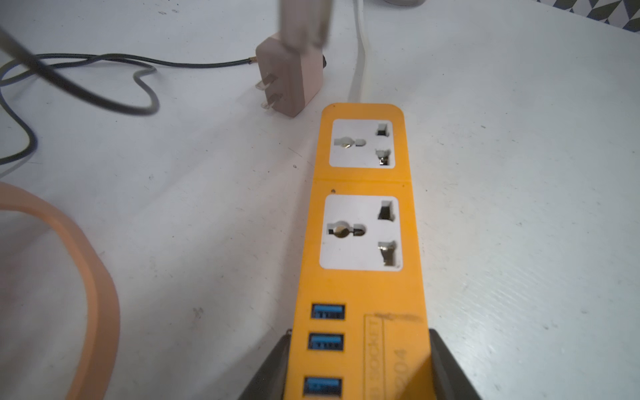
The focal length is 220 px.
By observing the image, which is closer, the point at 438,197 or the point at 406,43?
the point at 438,197

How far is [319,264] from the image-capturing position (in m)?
0.095

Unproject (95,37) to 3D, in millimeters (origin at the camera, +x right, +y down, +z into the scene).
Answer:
(-223, -148, 216)

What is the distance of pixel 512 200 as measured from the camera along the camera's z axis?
0.145 meters

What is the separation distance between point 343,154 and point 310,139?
0.048 meters

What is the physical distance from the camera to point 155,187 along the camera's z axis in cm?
13.6

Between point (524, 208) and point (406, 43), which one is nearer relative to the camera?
point (524, 208)

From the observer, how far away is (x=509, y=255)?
12.7 cm

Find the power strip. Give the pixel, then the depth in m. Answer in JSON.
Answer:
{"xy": [360, 242], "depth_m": 0.099}

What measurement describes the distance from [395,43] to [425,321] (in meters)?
0.244

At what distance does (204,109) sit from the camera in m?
0.169

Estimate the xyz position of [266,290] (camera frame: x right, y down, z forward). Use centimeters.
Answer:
(-3.0, 4.2, 11.4)

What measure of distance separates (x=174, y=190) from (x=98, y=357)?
7.9 centimetres

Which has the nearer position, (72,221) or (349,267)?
(349,267)

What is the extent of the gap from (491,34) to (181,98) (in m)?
0.323

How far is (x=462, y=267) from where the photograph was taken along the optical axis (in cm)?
12.3

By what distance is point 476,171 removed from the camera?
155 mm

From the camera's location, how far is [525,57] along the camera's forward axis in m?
0.230
